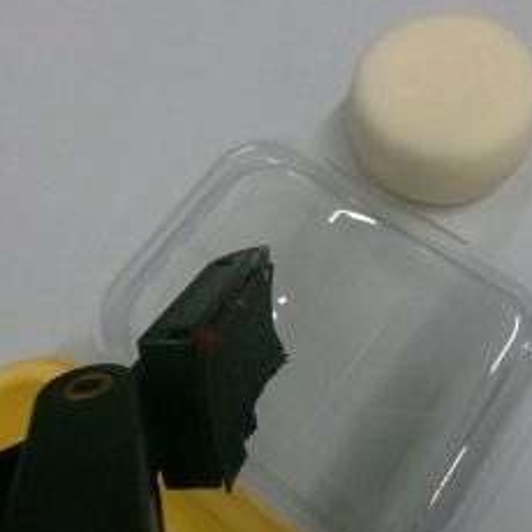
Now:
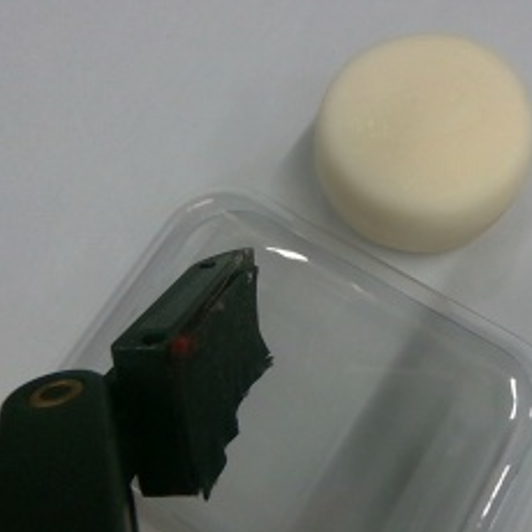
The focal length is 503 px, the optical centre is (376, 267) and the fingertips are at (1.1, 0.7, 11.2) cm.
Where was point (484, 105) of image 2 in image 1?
[498, 69]
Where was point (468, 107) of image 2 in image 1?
[484, 71]
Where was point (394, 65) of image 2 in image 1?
[420, 34]
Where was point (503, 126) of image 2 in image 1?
[513, 87]
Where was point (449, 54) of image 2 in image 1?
[470, 27]
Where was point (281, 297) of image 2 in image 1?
[314, 242]
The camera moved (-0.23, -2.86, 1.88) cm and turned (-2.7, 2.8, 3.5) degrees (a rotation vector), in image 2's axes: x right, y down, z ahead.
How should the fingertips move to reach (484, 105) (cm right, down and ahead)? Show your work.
Match in image 1: (498, 69)
Lens distortion: small
Corrected for the turn = (498, 69) rotated by (2.7, -2.8, -3.5) degrees = (461, 37)
Parallax in y = 37 - 105 = -68 px
Pixels from centre = 37 - 267 = -230 px
Depth = (focal length · move down - pixels from centre · move ahead) / parallax = (503 · (-2.86) - (-230) · 1.88) / (-68) = (-1438.58 - (-432.4)) / (-68) = -1006.18 / (-68) = 14.8 cm
Right of the camera = (x - centre x) · depth / focal length = (484 - 376) · 14.8 / 503 = 3.2 cm
Down from the camera = (y - centre y) · depth / focal length = (105 - 267) · 14.8 / 503 = -4.8 cm
Offset = (right, down, depth) - fingertips = (3.2, -4.8, 14.8) - (1.1, 0.7, 11.2) = (2.1, -5.5, 3.6) cm
Between the fingers? no
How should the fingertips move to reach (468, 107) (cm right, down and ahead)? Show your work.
Match in image 1: (484, 71)
Lens distortion: small
Corrected for the turn = (484, 71) rotated by (2.7, -2.8, -3.5) degrees = (447, 39)
Parallax in y = 39 - 107 = -68 px
Pixels from centre = 39 - 267 = -228 px
Depth = (focal length · move down - pixels from centre · move ahead) / parallax = (503 · (-2.86) - (-228) · 1.88) / (-68) = (-1438.58 - (-428.64)) / (-68) = -1009.94 / (-68) = 14.9 cm
Right of the camera = (x - centre x) · depth / focal length = (468 - 376) · 14.9 / 503 = 2.7 cm
Down from the camera = (y - centre y) · depth / focal length = (107 - 267) · 14.9 / 503 = -4.7 cm
Offset = (right, down, depth) - fingertips = (2.7, -4.7, 14.9) - (1.1, 0.7, 11.2) = (1.6, -5.4, 3.7) cm
Between the fingers? no
